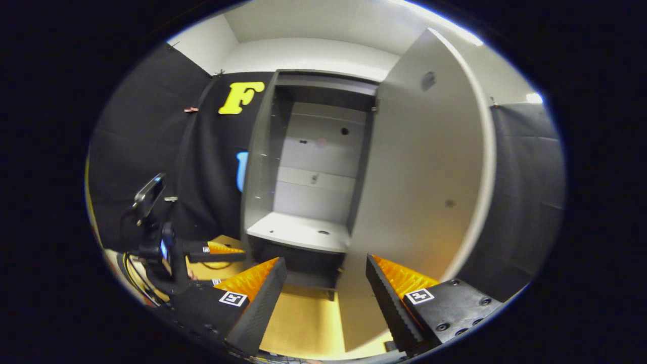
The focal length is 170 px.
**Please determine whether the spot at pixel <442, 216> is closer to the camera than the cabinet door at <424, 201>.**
Yes.

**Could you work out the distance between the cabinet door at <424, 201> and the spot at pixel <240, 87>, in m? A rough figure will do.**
Around 1.25 meters.

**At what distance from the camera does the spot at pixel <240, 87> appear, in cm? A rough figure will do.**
Around 82 centimeters.

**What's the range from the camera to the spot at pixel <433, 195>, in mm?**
Around 152 millimeters.

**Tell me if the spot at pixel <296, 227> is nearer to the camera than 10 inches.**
No.

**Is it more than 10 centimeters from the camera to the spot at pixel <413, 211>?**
Yes.

